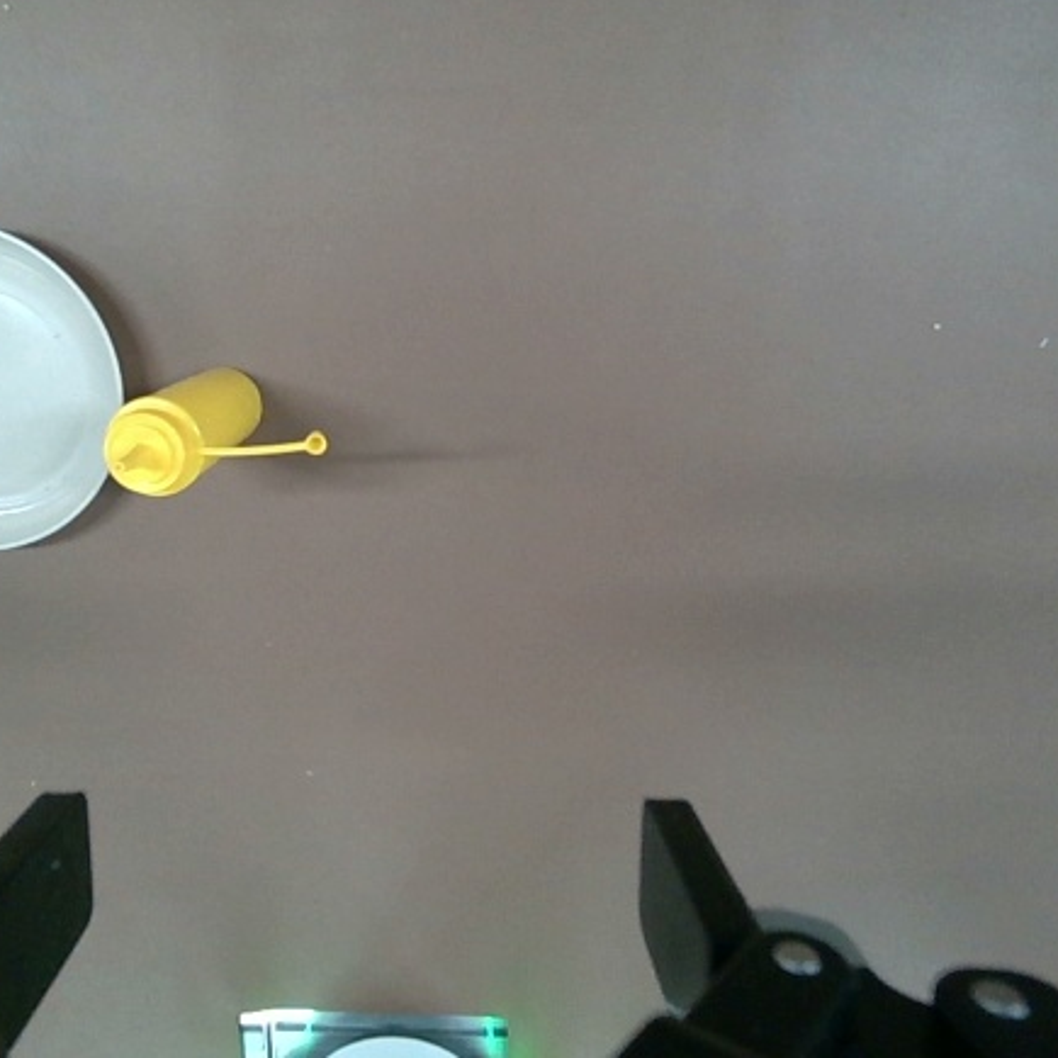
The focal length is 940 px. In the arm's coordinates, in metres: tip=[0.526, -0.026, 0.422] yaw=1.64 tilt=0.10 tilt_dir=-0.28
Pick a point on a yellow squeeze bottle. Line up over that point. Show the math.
Yellow squeeze bottle: pixel (178, 441)
Where the gripper would land: (435, 428)
Error right in the image ~ -0.115 m
Error up in the image ~ 0.019 m
Image right, in the arm's axes = (cos(yaw), sin(yaw)) = (cos(1.64), sin(1.64)) = (-0.069, 0.998)
Image up, in the arm's axes = (-sin(yaw), cos(yaw)) = (-0.998, -0.069)
Move = error right * image right + error up * image up = -0.115 * (-0.069, 0.998) + 0.019 * (-0.998, -0.069) = (-0.011, -0.116) m
New position = tip + move = (0.526, -0.026) + (-0.011, -0.116) = (0.515, -0.142) m
Distance to move = sqrt((-0.011)**2 + (-0.116)**2) = 0.117 m
Already lined up (within 0.02 m)? 0.117 >= 0.02, so no
